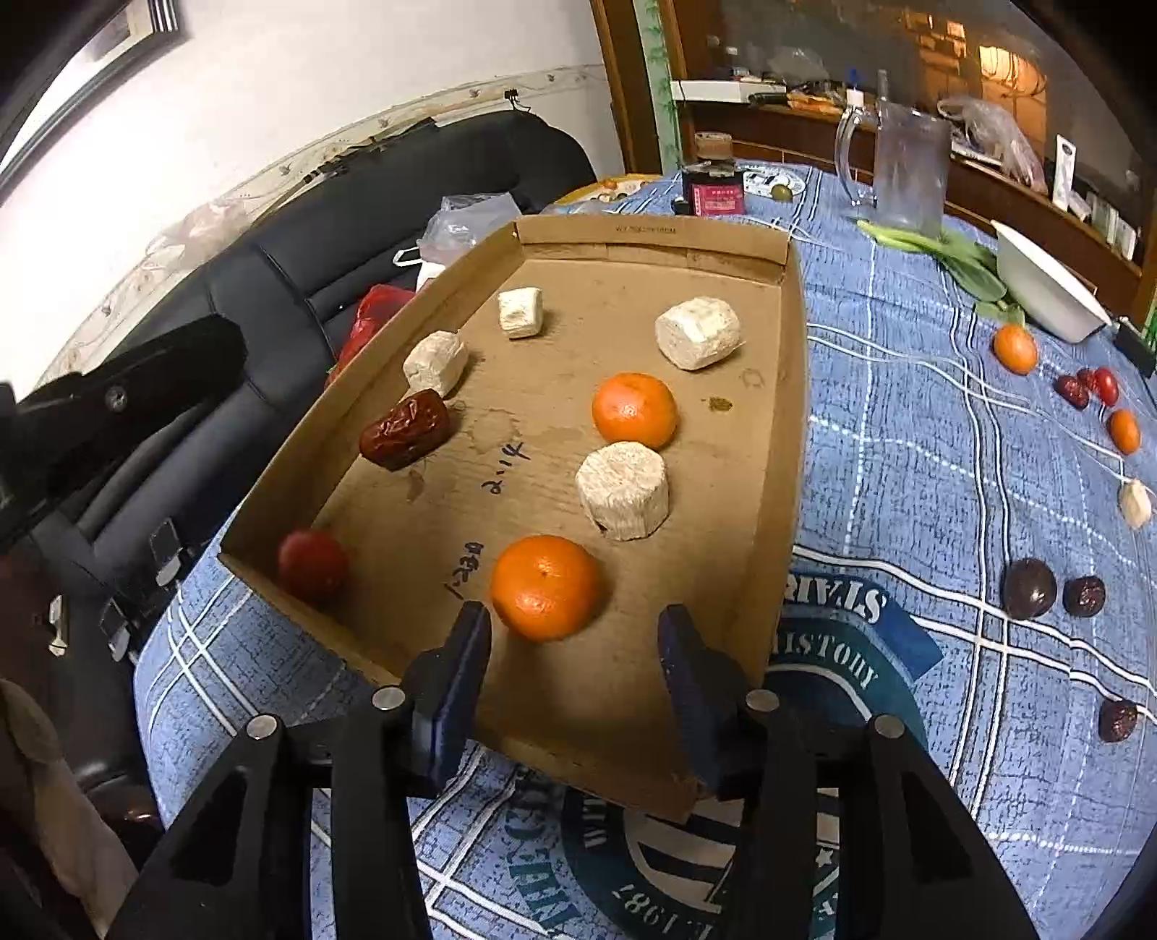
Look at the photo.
> To shift a digital zoom from framing the tomato at (x=311, y=560) to framing the pale chunk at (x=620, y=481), which horizontal direction must the view pan in the image, left or right? Answer in JSON.
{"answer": "right"}
> Suppose a bug flipped the camera feed horizontally. Would the tomato at (x=311, y=560) then show up to the right or left of the pale chunk? Answer in JSON.
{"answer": "right"}
